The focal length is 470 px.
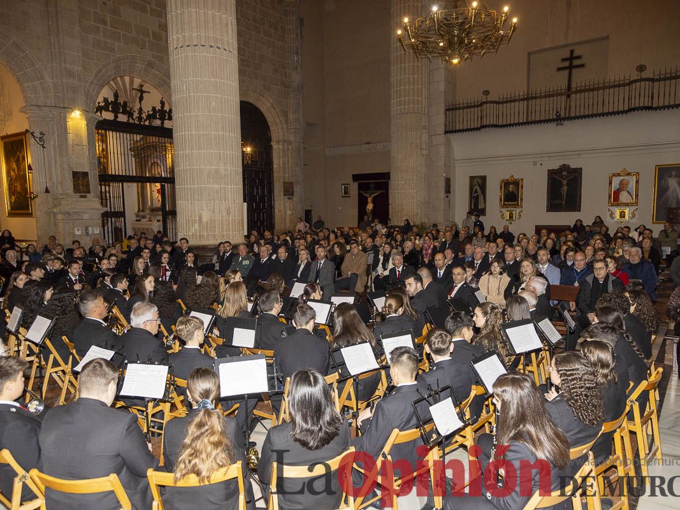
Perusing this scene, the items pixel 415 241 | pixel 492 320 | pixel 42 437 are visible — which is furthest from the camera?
pixel 415 241

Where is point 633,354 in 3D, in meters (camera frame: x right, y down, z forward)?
(2.51, 0.85, 4.00)

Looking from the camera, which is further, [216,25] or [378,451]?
[216,25]

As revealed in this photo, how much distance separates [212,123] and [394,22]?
984 centimetres

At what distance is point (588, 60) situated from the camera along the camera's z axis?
18.1 metres

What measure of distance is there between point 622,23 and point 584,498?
768 inches

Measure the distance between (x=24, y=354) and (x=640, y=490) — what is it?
6751mm

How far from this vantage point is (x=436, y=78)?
19123 millimetres

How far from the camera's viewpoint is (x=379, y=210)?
2344 centimetres

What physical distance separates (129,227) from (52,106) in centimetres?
936

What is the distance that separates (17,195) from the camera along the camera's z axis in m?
16.6

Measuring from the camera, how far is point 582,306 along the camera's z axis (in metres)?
7.20

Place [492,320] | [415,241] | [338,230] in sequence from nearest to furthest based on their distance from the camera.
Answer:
1. [492,320]
2. [415,241]
3. [338,230]

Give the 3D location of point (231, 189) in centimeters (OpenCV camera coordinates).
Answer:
(-248, -149, 1062)

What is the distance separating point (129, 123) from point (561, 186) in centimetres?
1616

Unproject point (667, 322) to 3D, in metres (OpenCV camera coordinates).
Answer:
(5.73, 1.18, 8.19)

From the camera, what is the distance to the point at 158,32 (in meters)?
17.4

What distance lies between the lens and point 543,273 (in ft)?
26.8

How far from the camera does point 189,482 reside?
2400mm

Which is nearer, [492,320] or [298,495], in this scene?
[298,495]

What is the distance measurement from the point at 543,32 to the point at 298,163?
11.6m

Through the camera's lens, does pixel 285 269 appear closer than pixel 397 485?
No

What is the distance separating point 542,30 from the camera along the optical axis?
1870 centimetres
